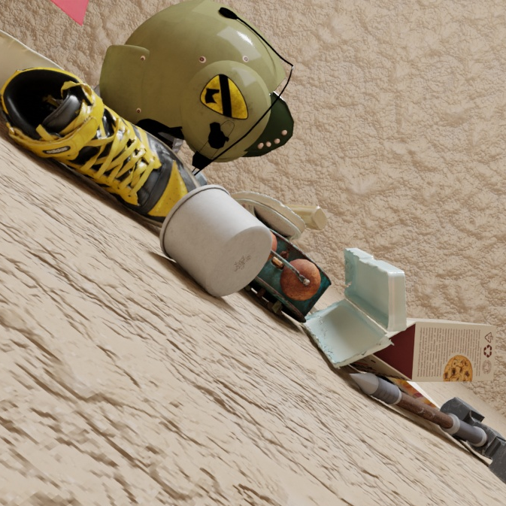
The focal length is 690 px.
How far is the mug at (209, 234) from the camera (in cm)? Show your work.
Endpoints: (175, 204), (255, 277)
Physical size ≈ 10.2 cm
Size in pixels = √((255 − 175)² + (277 − 204)²) = 108 px
Depth = focal length × physical size / size in pixels = 690 × 10.2 / 108 = 65.2 cm
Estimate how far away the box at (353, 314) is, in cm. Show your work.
Endpoints: (391, 264), (334, 366)
Physical size ≈ 13.6 cm
Size in pixels = √((391 − 334)² + (366 − 264)²) = 117 px
Depth = focal length × physical size / size in pixels = 690 × 13.6 / 117 = 80.2 cm
